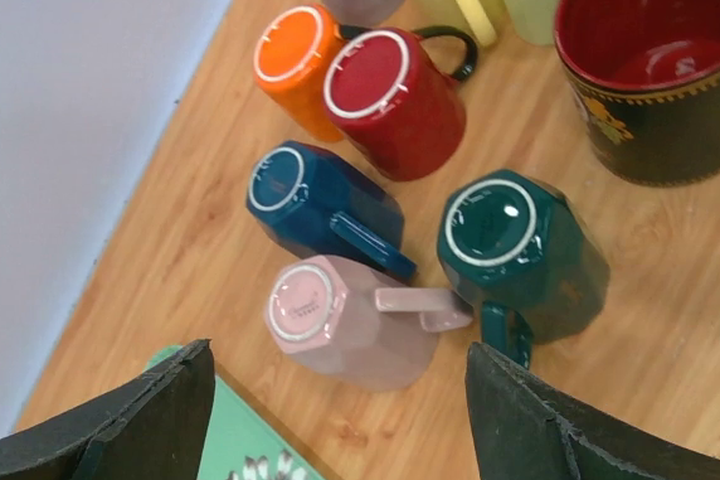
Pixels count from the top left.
Sideways adjustment for the teal mug near (524, 265)? A rough figure will do. Tell me briefly.
Answer:
Close to 0.09 metres right.
Sideways adjustment for the red mug near (394, 105)? A rough figure will do. Tell me briefly.
Answer:
Close to 0.04 metres right.
How far is the fingertip position from the pink mug near (354, 323)? A rough figure will do. Tell me briefly.
Answer:
It's 0.17 metres.
How far should the end effector advance along its axis to be level with the red mug near (394, 105)? A rough figure will do. Tell me briefly.
Answer:
Around 0.25 metres forward.
The teal mug near (524, 265) — how far ahead of the fingertips along the approach axis? A rough figure will do. Tell me briefly.
Answer:
0.10 metres in the pointing direction.
